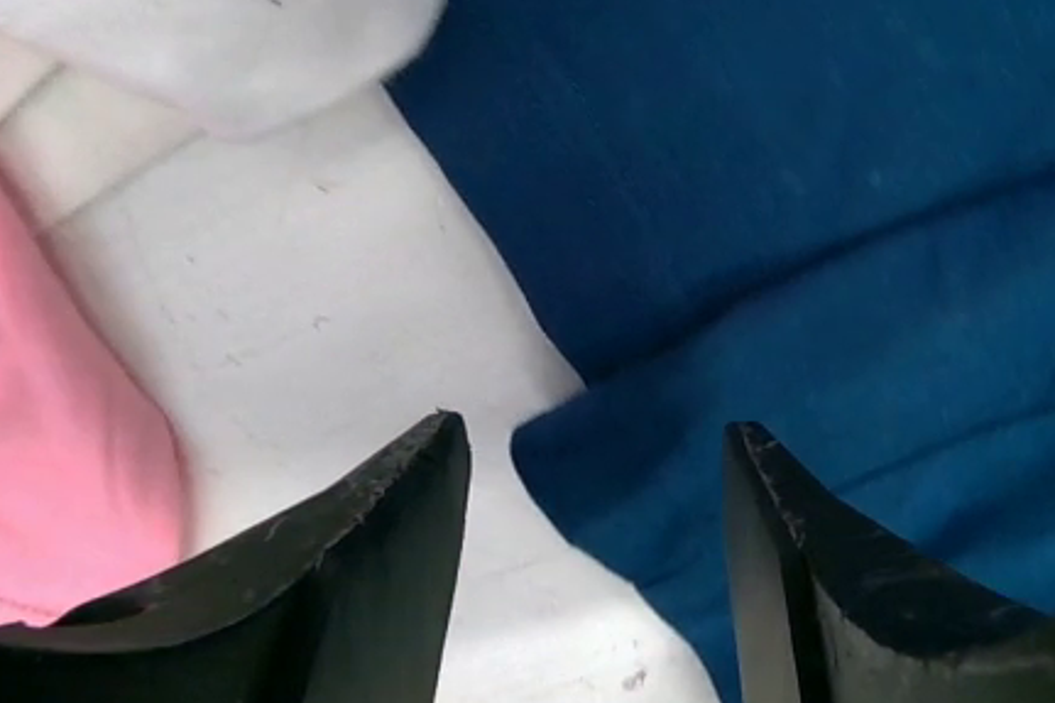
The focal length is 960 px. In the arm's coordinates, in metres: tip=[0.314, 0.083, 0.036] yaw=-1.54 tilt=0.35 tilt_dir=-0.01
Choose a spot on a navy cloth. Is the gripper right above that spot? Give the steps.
Navy cloth: pixel (924, 104)
Where the gripper would land: (594, 360)
Gap right in the image ≈ 0.050 m
Gap up in the image ≈ 0.046 m
Image right, in the arm's axes = (cos(yaw), sin(yaw)) = (cos(-1.54), sin(-1.54)) = (0.031, -1.000)
Image up, in the arm's axes = (-sin(yaw), cos(yaw)) = (1.000, 0.031)
Move = gap right * image right + gap up * image up = 0.050 * (0.031, -1.000) + 0.046 * (1.000, 0.031) = (0.048, -0.049) m
Goal = tip + move = (0.314, 0.083) + (0.048, -0.049) = (0.362, 0.034) m
Length of the move = sqrt(0.048^2 + (-0.049)^2) = 0.069 m
Lined up (within 0.02 m)? 0.069 >= 0.02, so no
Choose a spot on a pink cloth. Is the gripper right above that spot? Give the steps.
Pink cloth: pixel (20, 471)
Where the gripper would land: (594, 360)
Gap right in the image ≈ -0.106 m
Gap up in the image ≈ -0.021 m
Image right, in the arm's axes = (cos(yaw), sin(yaw)) = (cos(-1.54), sin(-1.54)) = (0.031, -1.000)
Image up, in the arm's axes = (-sin(yaw), cos(yaw)) = (1.000, 0.031)
Move = gap right * image right + gap up * image up = -0.106 * (0.031, -1.000) + (-0.021) * (1.000, 0.031) = (-0.024, 0.105) m
Goal = tip + move = (0.314, 0.083) + (-0.024, 0.105) = (0.290, 0.188) m
Length of the move = sqrt((-0.024)^2 + 0.105^2) = 0.108 m
Lined up (within 0.02 m)? 0.108 >= 0.02, so no
